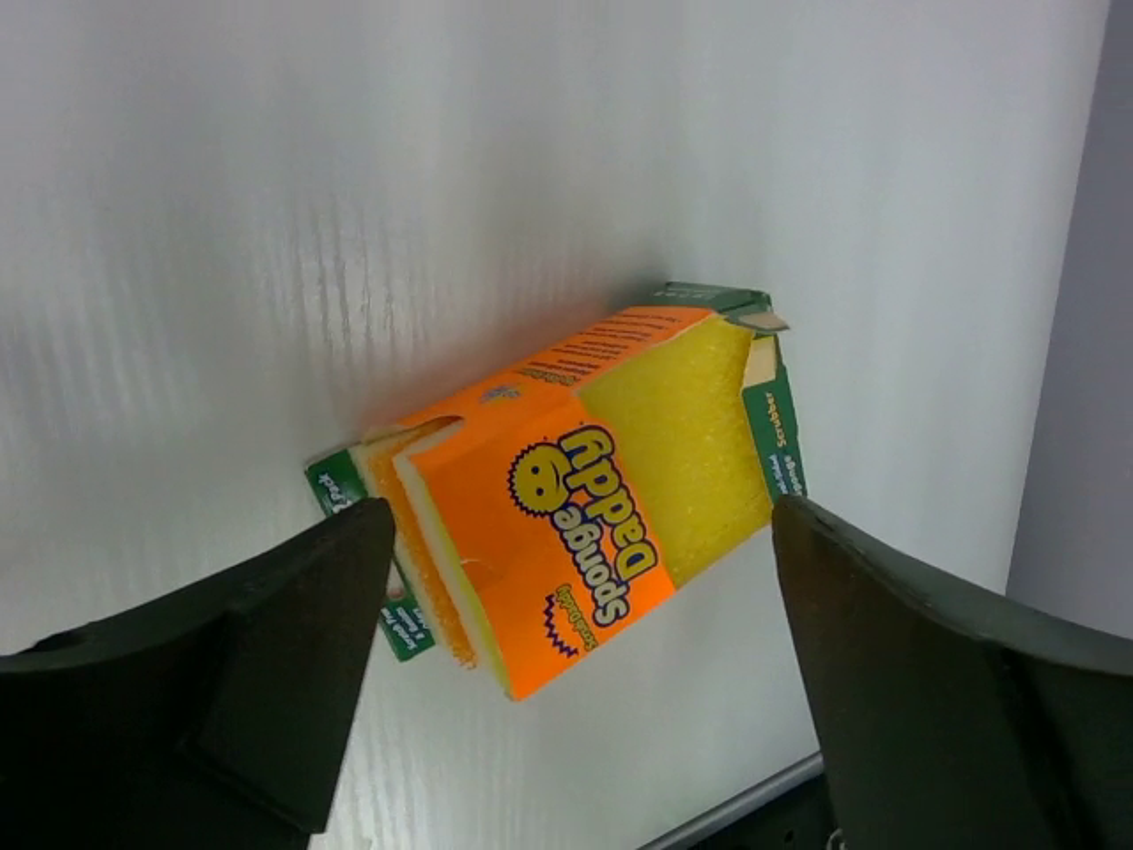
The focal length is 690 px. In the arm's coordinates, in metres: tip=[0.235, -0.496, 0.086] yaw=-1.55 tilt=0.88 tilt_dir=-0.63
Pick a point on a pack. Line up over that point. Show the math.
Pack: at (585, 496)
Going straight down, the gripper lands at: (532, 493)
Gap right in the image ~ 0.015 m
Gap up in the image ~ -0.003 m
Image right, in the arm's axes = (cos(yaw), sin(yaw)) = (cos(-1.55), sin(-1.55)) = (0.021, -1.000)
Image up, in the arm's axes = (-sin(yaw), cos(yaw)) = (1.000, 0.021)
Move = gap right * image right + gap up * image up = 0.015 * (0.021, -1.000) + (-0.003) * (1.000, 0.021) = (-0.003, -0.015) m
Target = tip + move = (0.235, -0.496) + (-0.003, -0.015) = (0.232, -0.511) m
Distance to move = sqrt((-0.003)**2 + (-0.015)**2) = 0.015 m
Lined up before moving (within 0.02 m)? 0.015 < 0.02, so yes
